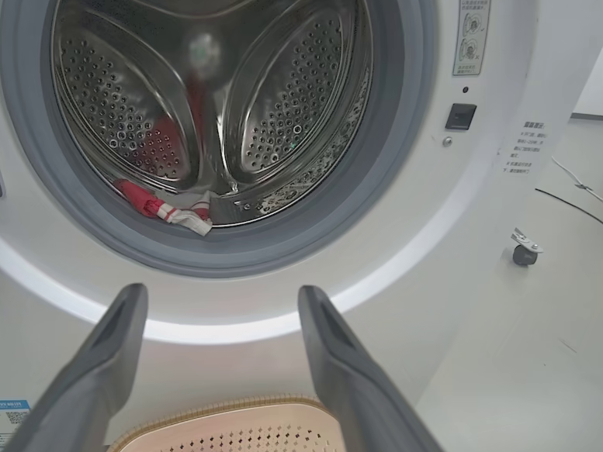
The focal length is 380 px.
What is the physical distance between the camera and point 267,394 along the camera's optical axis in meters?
0.436

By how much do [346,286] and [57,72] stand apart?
12.70 inches

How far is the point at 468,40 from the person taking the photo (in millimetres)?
313

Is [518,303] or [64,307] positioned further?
[518,303]

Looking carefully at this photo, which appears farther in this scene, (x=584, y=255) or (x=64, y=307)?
(x=584, y=255)

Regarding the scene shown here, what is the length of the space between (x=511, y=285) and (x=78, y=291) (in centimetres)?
99.2

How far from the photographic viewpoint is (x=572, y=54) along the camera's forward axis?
32.2cm

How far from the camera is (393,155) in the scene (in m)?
0.341

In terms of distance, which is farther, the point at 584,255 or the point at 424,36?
the point at 584,255

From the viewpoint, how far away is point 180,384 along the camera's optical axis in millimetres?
391

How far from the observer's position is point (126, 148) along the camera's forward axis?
0.337m

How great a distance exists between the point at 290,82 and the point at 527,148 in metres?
0.206

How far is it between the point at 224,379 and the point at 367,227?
0.743 feet

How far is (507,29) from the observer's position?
1.023ft

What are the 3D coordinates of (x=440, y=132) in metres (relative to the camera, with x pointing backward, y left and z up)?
(-0.345, -0.112, 0.075)

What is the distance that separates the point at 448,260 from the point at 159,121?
30.6 cm

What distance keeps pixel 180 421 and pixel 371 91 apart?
372 millimetres

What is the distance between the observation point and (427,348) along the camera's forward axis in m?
0.468

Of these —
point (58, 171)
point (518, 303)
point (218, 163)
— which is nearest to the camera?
point (58, 171)

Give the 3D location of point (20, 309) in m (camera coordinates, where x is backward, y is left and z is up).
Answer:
(-0.294, 0.251, -0.075)

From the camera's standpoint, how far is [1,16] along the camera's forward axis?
0.715 ft

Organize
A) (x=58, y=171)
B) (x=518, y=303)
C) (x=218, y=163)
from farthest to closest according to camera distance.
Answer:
(x=518, y=303) → (x=218, y=163) → (x=58, y=171)

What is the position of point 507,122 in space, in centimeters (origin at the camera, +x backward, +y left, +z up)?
(-34.0, -16.1, 8.1)
